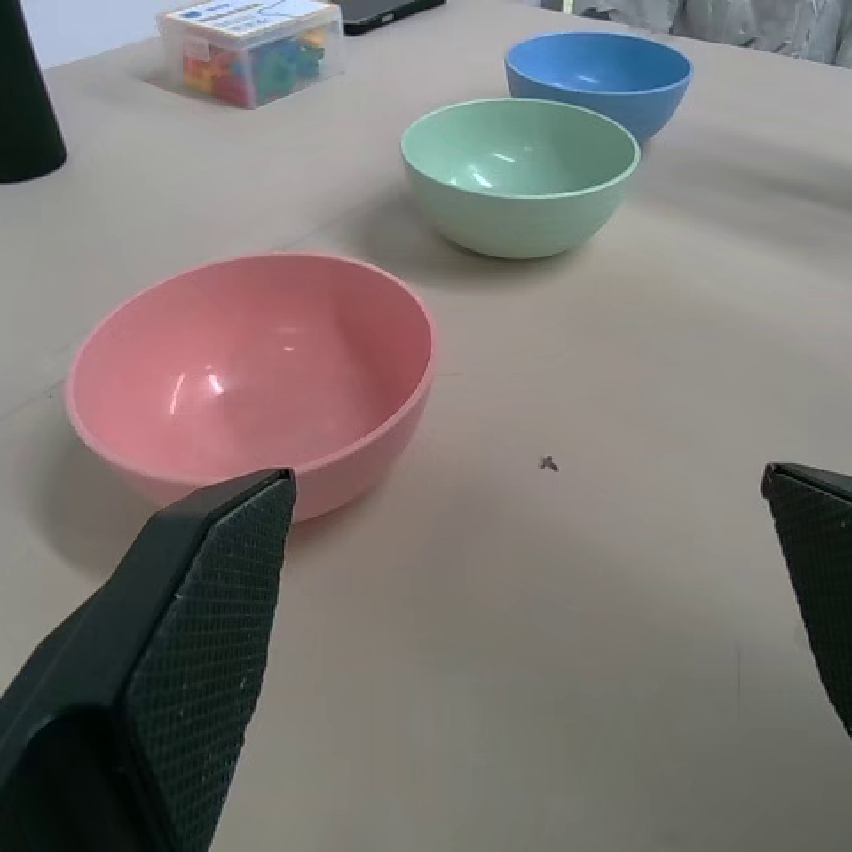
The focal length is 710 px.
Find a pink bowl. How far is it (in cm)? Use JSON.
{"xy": [254, 378], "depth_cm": 32.3}
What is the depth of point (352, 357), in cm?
31.6
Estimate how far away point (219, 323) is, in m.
0.318
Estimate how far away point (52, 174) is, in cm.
49.8
